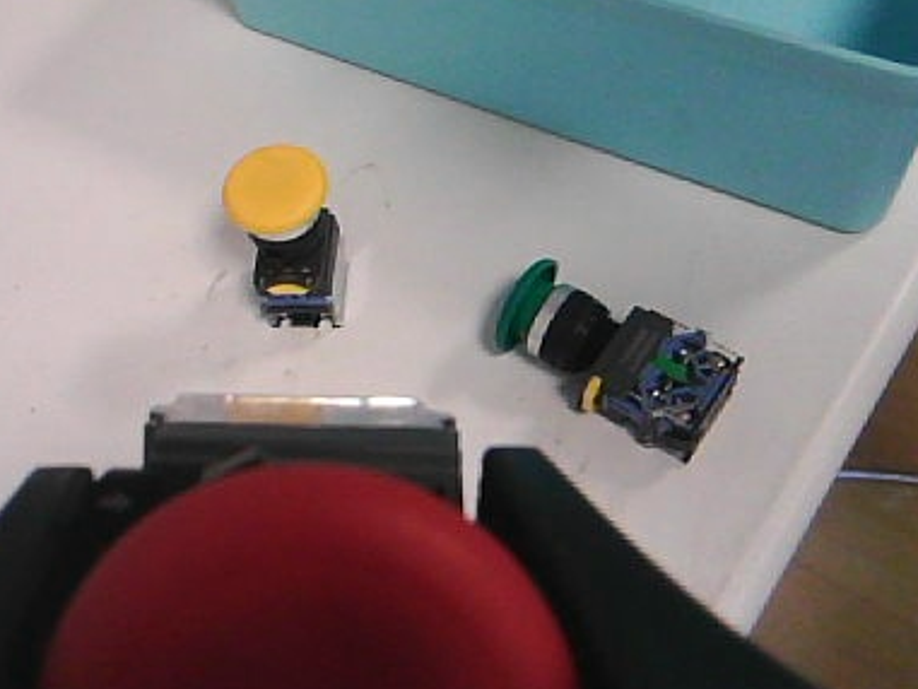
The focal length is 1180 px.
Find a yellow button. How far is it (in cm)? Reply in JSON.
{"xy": [275, 189], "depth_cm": 40.8}
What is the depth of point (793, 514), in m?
0.384
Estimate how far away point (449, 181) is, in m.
0.488
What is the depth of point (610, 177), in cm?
47.4
